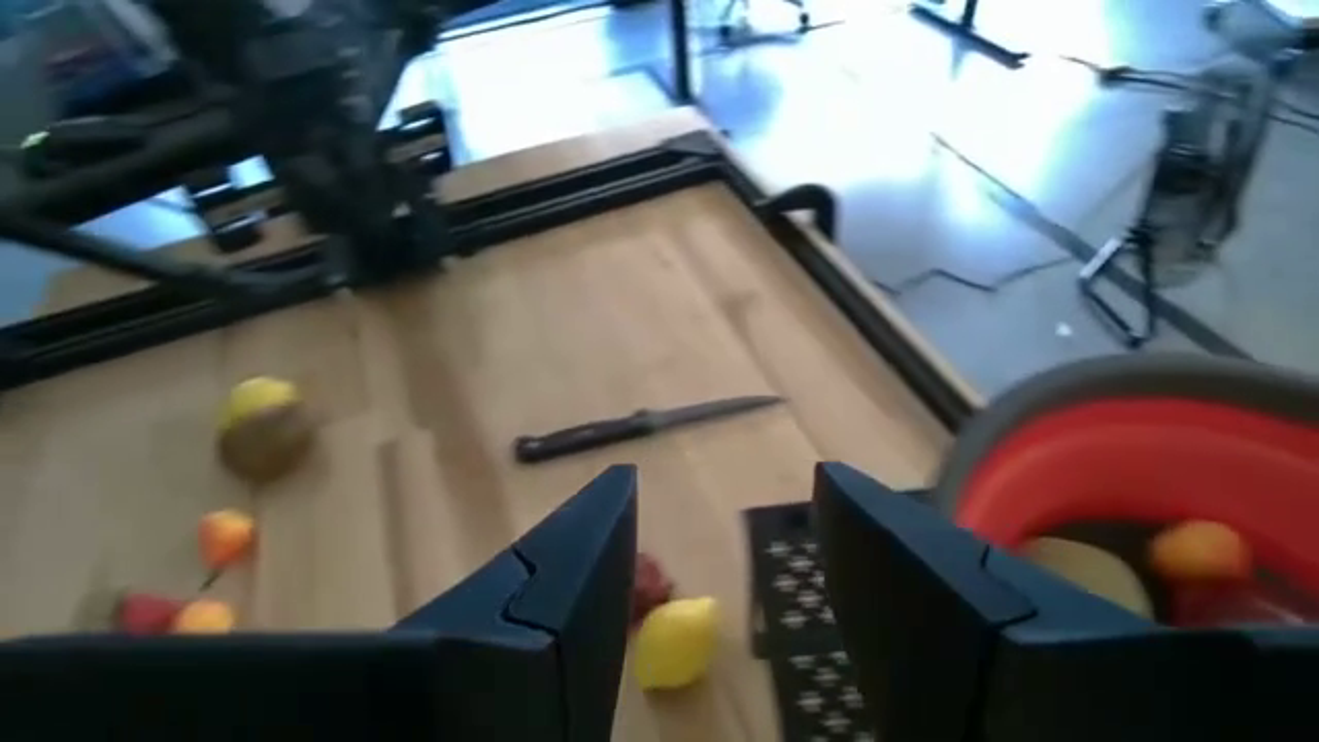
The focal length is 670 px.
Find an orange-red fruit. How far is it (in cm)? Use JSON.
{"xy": [1198, 549], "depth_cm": 25.3}
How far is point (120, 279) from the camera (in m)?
0.691
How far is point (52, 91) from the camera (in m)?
0.823
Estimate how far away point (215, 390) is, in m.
0.585
